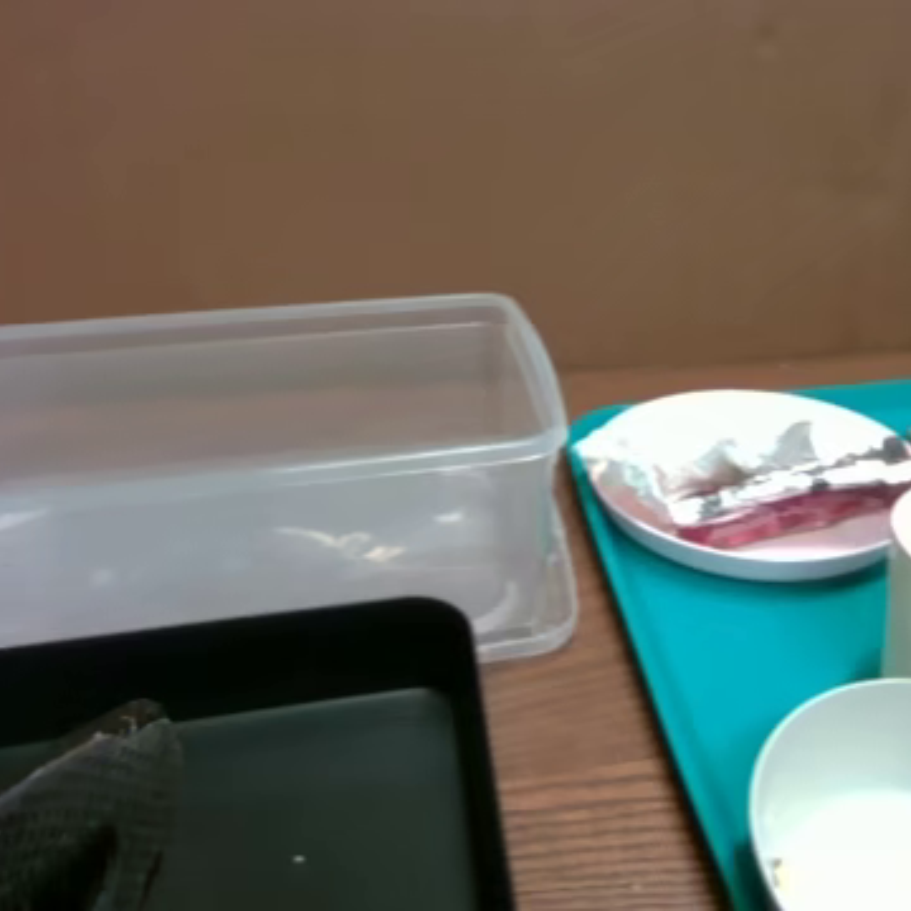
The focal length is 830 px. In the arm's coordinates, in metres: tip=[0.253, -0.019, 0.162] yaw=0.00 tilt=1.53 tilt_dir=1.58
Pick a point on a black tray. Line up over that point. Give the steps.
Black tray: at (322, 699)
Going straight down, the gripper lands: below the image
Error right in the image ≈ -0.100 m
Error up in the image ≈ 0.174 m
Image right, in the arm's axes = (cos(yaw), sin(yaw)) = (cos(0.00), sin(0.00)) = (1.000, 0.000)
Image up, in the arm's axes = (-sin(yaw), cos(yaw)) = (0.000, 1.000)
Move = error right * image right + error up * image up = -0.100 * (1.000, 0.000) + 0.174 * (0.000, 1.000) = (-0.100, 0.174) m
Target = tip + move = (0.253, -0.019) + (-0.100, 0.174) = (0.153, 0.155) m
Distance to move = sqrt((-0.100)^2 + 0.174^2) = 0.201 m
Lined up to begin with (within 0.02 m)? 0.201 >= 0.02, so no
